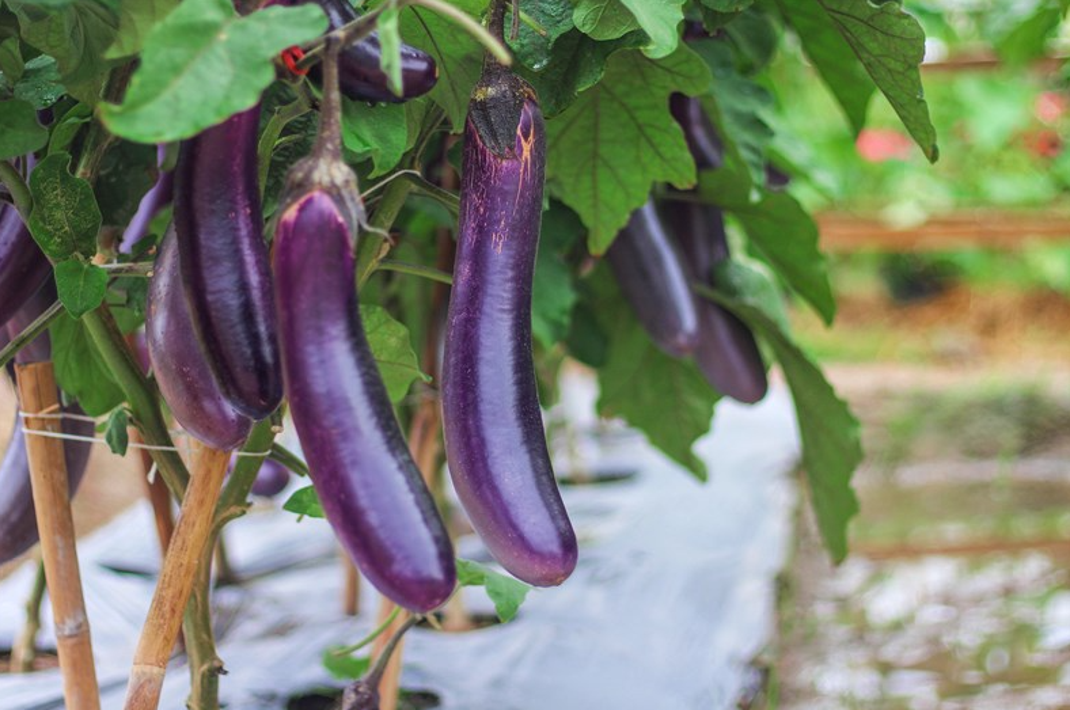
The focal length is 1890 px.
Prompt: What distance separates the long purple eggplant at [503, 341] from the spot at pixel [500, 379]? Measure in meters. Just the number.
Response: 0.017

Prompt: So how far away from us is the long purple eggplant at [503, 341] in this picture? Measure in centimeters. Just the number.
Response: 80.9

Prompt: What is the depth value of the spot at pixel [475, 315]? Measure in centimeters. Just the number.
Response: 81.1

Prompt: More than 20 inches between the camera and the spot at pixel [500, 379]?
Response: yes

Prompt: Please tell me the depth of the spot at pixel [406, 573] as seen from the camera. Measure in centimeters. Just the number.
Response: 73.4

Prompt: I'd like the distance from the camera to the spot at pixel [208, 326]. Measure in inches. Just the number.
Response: 31.2

